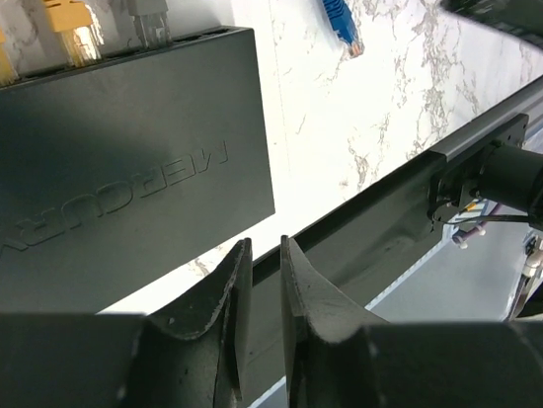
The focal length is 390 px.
distance from camera to point (232, 154)?
A. 0.091 m
B. 0.186 m
Answer: B. 0.186 m
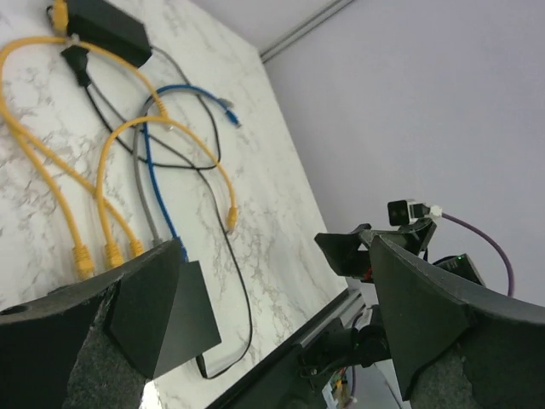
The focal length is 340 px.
distance from camera to point (479, 356)?
A. 0.069 m
B. 0.143 m
C. 0.047 m
D. 0.099 m
Answer: A. 0.069 m
